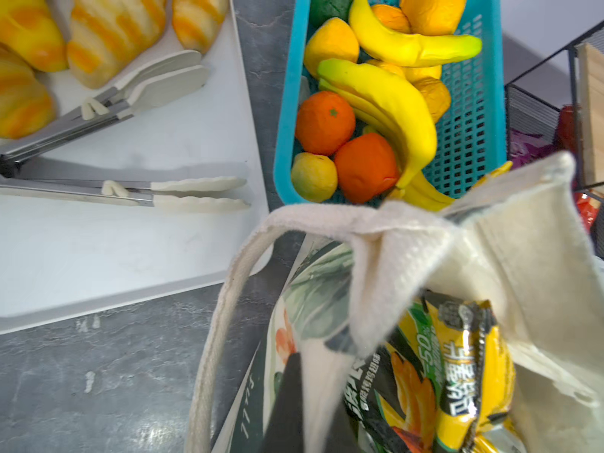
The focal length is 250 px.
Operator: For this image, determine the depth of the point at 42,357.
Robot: Approximately 226 mm.
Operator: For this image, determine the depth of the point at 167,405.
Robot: Approximately 251 mm.
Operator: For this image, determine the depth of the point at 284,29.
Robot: Approximately 344 mm.
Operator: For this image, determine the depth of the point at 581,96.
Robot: Approximately 256 mm.
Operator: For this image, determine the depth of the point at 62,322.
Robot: Approximately 233 mm.
